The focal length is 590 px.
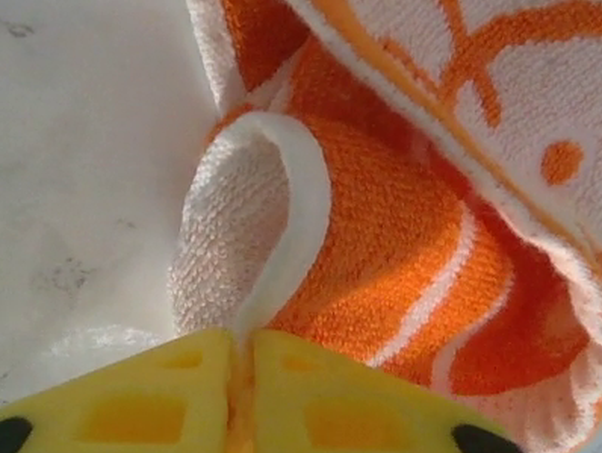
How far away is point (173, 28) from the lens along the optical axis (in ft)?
0.350

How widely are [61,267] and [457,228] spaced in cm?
7.2

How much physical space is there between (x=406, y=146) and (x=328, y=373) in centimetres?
4.6

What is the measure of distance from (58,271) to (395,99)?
0.217ft

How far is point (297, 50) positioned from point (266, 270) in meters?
0.043

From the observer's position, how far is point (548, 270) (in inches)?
4.80

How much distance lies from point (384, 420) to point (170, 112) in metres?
0.067

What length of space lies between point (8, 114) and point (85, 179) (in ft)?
0.058

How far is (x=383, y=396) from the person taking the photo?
7.5 centimetres

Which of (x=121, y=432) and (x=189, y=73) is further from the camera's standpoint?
(x=189, y=73)

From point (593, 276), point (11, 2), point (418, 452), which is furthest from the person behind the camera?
point (593, 276)

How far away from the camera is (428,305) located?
11.5 cm

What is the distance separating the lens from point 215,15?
0.353 feet

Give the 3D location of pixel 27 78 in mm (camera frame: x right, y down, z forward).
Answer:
(-46, -25, 93)

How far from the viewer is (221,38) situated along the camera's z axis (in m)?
0.110

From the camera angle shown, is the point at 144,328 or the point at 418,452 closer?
the point at 418,452

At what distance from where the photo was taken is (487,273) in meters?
0.118

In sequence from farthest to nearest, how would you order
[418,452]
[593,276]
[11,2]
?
[593,276]
[11,2]
[418,452]

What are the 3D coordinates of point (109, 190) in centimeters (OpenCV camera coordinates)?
(-3.5, -0.7, 10.7)

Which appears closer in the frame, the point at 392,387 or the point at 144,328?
the point at 392,387

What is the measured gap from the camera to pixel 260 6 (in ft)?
0.349

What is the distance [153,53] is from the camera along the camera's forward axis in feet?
0.346

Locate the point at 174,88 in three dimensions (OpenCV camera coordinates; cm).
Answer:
(-2.4, -2.6, 11.0)
